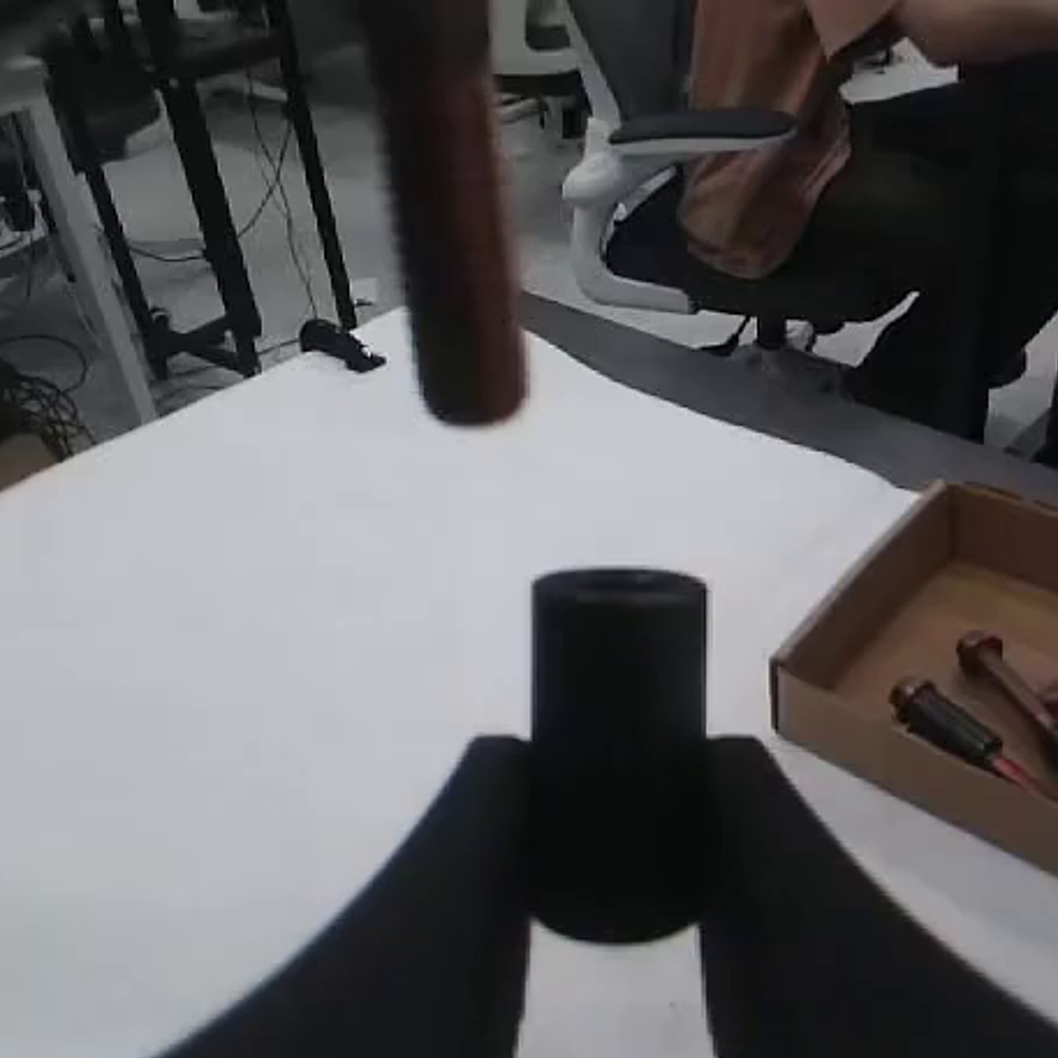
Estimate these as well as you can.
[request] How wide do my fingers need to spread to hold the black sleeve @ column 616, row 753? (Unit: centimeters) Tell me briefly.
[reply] I'd say 1.8 cm.
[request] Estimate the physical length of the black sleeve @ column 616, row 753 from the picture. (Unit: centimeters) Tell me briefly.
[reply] It comes to about 3.7 cm.
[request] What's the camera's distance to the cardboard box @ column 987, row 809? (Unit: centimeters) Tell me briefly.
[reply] Its depth is about 40.8 cm.
